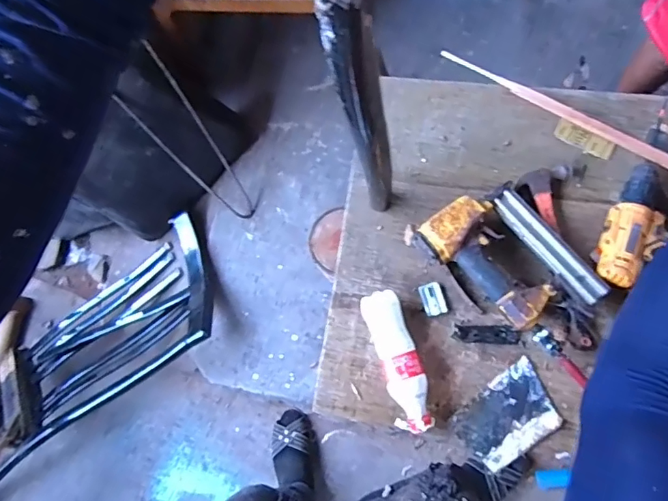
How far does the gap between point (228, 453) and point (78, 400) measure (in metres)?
0.433

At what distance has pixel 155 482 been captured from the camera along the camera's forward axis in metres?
1.365

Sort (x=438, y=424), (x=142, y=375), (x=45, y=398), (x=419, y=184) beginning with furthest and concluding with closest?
(x=45, y=398), (x=142, y=375), (x=419, y=184), (x=438, y=424)

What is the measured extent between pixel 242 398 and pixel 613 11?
1.469m

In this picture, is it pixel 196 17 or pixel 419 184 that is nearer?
pixel 419 184

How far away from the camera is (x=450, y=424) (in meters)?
0.685

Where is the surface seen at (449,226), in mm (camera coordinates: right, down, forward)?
(162, -33, 680)

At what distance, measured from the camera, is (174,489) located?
135.5 centimetres

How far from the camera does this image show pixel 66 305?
1621 millimetres

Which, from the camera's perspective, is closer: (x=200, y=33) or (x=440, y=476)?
(x=440, y=476)

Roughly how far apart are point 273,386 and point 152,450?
16.96 inches

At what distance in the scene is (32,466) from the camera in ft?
4.824

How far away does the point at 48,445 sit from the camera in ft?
4.769

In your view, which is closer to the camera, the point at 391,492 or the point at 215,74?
the point at 391,492

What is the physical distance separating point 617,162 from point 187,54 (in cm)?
106.4

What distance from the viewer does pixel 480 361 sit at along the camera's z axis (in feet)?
2.296

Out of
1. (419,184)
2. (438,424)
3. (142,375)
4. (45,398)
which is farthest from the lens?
(45,398)

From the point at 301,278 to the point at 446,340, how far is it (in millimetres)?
626

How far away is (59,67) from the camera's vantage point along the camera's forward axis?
0.181m

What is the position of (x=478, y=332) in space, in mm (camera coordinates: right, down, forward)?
(210, 117, 707)

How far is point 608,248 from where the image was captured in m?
0.677

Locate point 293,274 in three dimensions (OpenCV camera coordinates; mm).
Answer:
(-105, 62, 1290)

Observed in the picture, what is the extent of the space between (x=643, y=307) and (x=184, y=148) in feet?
3.822
